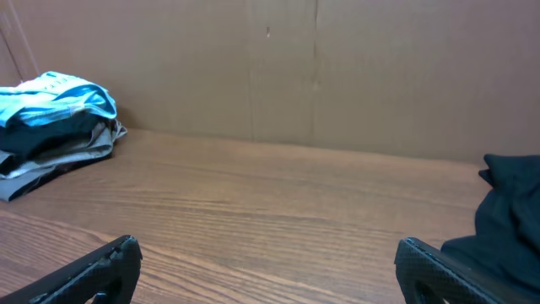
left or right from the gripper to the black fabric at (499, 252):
Right.
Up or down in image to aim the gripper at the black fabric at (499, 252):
Down.
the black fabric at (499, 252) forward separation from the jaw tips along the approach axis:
173 millimeters.
